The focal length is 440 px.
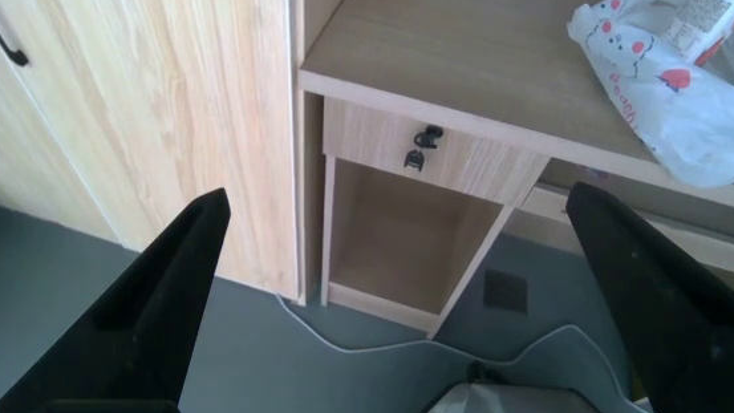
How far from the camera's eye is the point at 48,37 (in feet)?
1.927

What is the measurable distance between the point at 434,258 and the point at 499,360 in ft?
0.948

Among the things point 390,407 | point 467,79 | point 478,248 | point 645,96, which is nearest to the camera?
point 645,96

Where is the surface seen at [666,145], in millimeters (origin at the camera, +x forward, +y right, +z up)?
(476, 318, 65)

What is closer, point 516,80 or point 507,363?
point 516,80

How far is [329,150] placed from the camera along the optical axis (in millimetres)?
637

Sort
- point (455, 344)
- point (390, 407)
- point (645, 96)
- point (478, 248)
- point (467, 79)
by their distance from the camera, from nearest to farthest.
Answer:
point (645, 96) < point (467, 79) < point (478, 248) < point (390, 407) < point (455, 344)

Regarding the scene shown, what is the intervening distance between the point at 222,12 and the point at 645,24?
56.3cm

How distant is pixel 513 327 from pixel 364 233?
44.0 cm

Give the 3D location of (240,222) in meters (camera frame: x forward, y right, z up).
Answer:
(0.807, -0.235, -0.030)

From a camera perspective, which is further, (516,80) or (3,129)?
(3,129)

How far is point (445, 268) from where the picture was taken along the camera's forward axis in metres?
1.039

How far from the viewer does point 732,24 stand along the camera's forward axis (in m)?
0.541

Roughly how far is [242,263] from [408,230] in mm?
410

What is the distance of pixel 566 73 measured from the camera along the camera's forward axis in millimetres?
588

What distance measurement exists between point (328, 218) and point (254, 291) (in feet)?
1.341

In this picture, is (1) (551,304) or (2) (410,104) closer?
(2) (410,104)

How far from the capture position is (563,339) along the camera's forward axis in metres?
1.092

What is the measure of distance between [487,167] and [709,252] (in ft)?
1.059

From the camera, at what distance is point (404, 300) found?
981 mm

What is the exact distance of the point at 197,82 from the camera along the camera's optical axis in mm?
584

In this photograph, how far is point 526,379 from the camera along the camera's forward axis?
3.380ft

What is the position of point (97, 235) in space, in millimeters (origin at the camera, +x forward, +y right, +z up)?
(1009, -635, -69)
